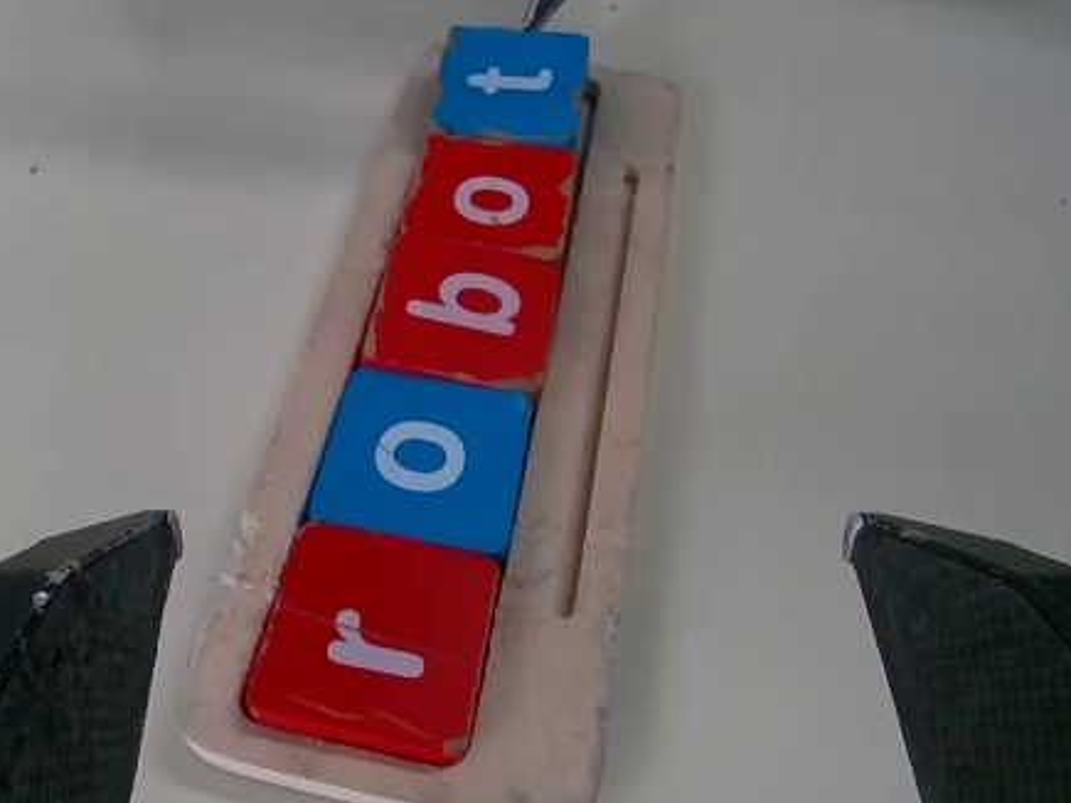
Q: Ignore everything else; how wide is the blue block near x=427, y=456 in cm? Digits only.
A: 3.2
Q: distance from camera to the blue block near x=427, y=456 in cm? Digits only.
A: 15.8
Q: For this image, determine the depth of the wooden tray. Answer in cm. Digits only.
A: 13.5
